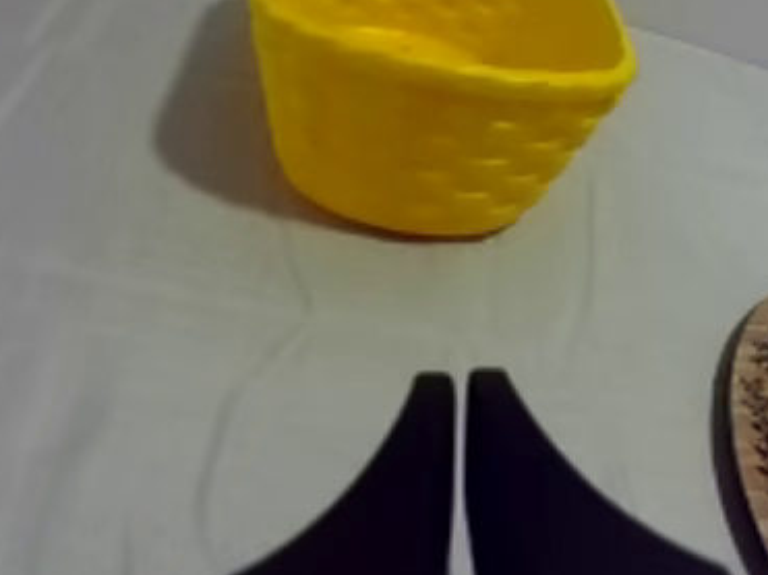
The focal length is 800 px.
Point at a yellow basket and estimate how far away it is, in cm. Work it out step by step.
Location: (431, 118)
Edge pixels: (251, 0), (594, 123)
Size in the image = sqrt((594 - 251)^2 + (123 - 0)^2) = 364 px
Actual size: about 17.4 cm
Depth = focal length * actual size / size in the image = 800 * 17.4 / 364 = 38.2 cm
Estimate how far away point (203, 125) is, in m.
0.46
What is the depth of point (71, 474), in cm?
27.9
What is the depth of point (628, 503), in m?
0.34
